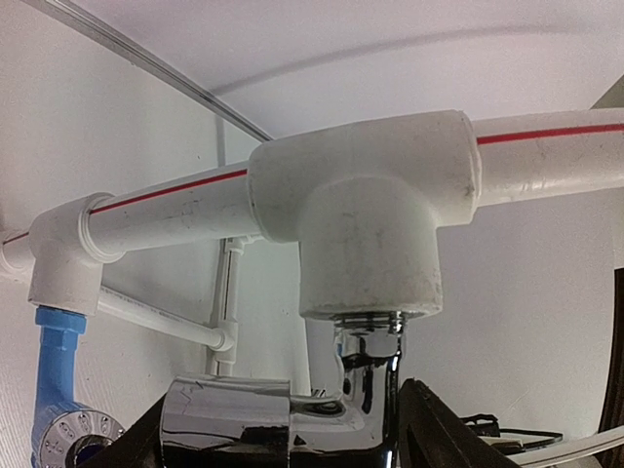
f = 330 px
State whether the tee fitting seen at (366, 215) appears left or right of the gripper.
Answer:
Right
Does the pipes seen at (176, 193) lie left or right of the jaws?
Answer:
Left
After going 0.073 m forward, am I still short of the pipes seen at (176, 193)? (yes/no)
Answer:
No
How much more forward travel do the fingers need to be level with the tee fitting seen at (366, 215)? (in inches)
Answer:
0.3 in
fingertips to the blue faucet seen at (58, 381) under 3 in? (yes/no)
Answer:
No
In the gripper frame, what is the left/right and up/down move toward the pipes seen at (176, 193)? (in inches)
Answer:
1.8 in to the left / 2.0 in up
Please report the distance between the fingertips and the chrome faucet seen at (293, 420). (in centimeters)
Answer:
2.9 cm
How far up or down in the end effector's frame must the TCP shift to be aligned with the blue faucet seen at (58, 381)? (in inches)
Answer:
1.0 in down
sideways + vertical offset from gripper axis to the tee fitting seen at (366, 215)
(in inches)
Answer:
0.6 in to the right / 2.2 in up
